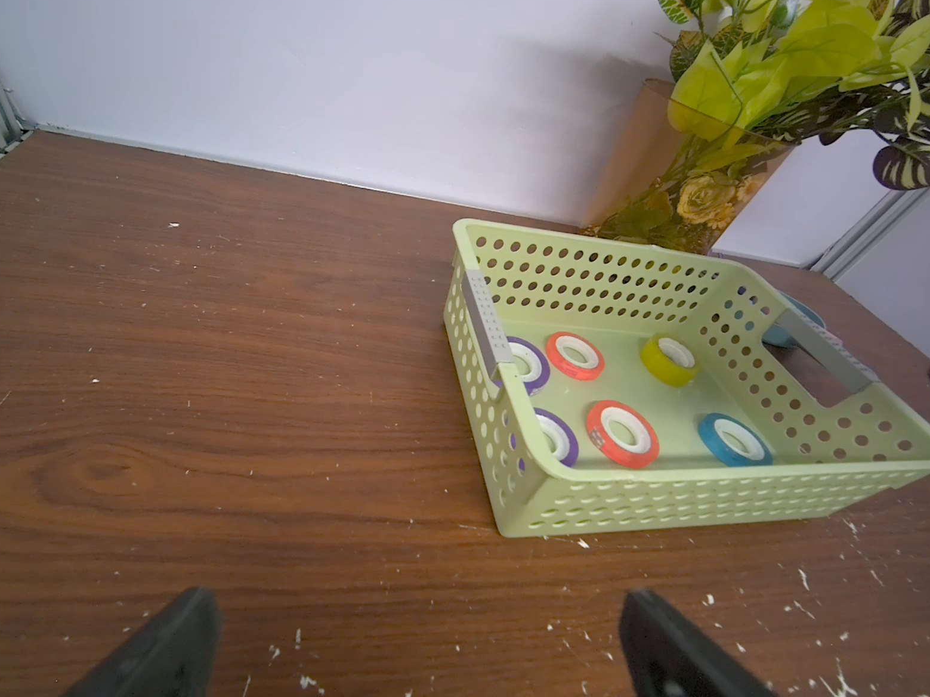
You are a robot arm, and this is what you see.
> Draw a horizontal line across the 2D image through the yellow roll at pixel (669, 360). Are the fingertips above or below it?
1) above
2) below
2
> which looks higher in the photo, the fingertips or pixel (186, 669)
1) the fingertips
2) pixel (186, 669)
1
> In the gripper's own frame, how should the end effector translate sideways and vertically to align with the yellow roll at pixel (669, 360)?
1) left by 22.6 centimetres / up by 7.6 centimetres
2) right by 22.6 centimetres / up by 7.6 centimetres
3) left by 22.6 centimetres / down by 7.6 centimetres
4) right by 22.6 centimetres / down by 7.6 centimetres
4
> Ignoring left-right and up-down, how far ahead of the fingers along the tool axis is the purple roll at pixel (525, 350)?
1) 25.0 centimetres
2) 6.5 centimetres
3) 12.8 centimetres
1
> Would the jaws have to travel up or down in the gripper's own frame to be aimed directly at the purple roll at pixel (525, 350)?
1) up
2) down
2
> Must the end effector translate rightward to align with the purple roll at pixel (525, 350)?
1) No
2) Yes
2
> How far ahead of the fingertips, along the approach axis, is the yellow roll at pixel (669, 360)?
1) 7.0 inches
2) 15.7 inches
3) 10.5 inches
3
